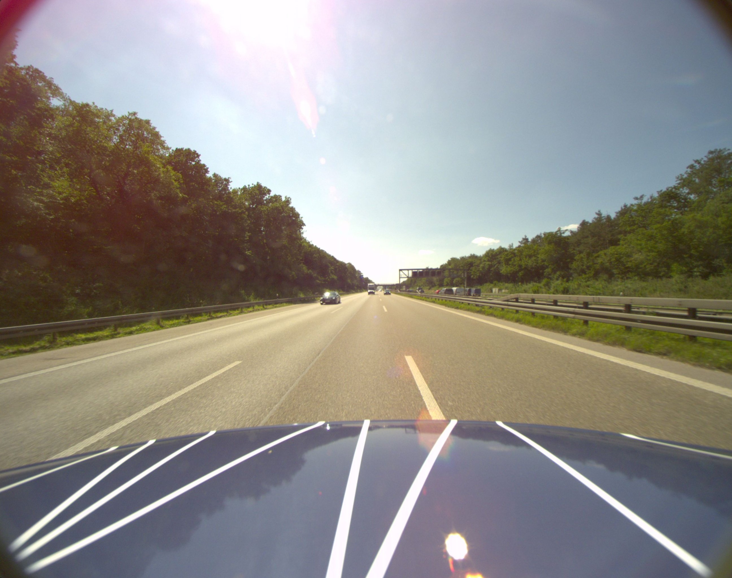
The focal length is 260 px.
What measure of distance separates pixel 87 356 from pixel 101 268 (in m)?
13.1

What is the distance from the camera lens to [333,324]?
41.2ft

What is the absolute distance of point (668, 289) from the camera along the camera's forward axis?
85.8 feet

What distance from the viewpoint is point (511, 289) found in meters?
54.8

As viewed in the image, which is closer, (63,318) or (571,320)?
(571,320)

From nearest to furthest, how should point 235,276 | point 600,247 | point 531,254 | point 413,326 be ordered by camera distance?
point 413,326 → point 235,276 → point 600,247 → point 531,254

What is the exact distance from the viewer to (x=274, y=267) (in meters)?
41.7

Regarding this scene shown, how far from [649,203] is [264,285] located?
5991 centimetres

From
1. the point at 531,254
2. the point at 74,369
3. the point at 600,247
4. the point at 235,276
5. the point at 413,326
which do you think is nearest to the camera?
the point at 74,369

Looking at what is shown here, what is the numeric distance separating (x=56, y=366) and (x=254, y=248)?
3500cm

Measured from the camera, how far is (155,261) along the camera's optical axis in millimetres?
20821

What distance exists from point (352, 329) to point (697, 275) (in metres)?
37.7

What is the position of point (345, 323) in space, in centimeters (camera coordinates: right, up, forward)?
(-108, -156, 1271)

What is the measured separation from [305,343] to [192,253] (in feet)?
75.7

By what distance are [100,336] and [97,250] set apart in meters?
10.2

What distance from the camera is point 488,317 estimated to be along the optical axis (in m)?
12.8

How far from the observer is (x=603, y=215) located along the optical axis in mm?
49344

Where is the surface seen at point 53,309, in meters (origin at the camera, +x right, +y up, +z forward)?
(-14.46, -0.80, 11.82)

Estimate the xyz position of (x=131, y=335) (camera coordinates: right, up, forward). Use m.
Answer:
(-9.78, -1.82, 10.65)

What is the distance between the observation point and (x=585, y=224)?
5176 centimetres

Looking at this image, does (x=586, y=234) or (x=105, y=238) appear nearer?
(x=105, y=238)

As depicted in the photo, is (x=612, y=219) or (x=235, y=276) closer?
(x=235, y=276)

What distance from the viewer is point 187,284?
71.9 ft
